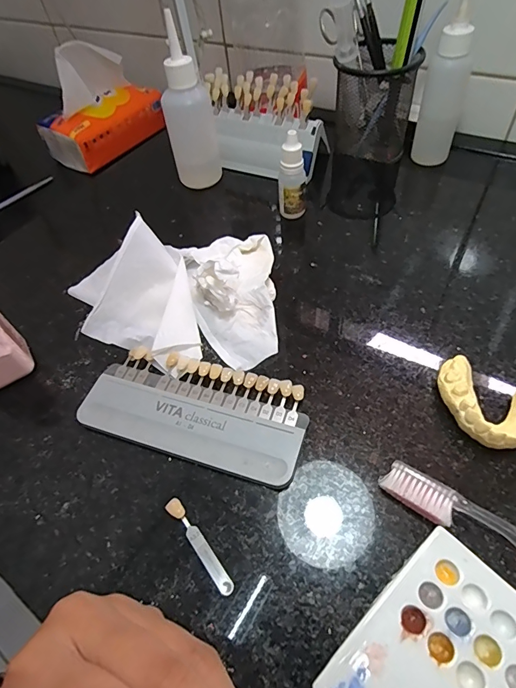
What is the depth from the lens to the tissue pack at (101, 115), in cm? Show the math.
Opposite edges: (91, 43), (91, 174)
Physical size parallel to the image plane ≈ 19.9 cm
Apparent size = 174 - 43 = 131 px
Focal length ≈ 400 px
Depth = focal length × physical size / apparent size = 400 × 19.9 / 131 = 60.8 cm
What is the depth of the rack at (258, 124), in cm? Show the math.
Opposite edges: (216, 125), (323, 125)
Physical size parallel to the image plane ≈ 11.3 cm
Apparent size = 323 - 216 = 107 px
Depth = focal length × physical size / apparent size = 400 × 11.3 / 107 = 42.2 cm
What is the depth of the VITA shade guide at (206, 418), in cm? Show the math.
Opposite edges: (100, 377), (303, 440)
Physical size parallel to the image plane ≈ 14.1 cm
Apparent size = √((303 - 100)² + (440 - 377)²) = 213 px
Depth = focal length × physical size / apparent size = 400 × 14.1 / 213 = 26.5 cm
